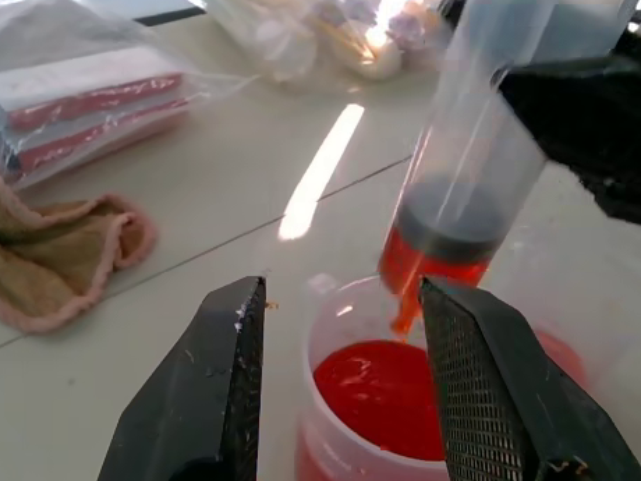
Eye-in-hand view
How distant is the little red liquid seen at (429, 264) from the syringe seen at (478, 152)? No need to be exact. 5 cm or so.
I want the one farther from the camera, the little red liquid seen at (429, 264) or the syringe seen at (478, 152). The little red liquid, by depth.
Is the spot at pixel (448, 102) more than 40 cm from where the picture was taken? No
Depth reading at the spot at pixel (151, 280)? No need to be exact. I'd say 38 cm.
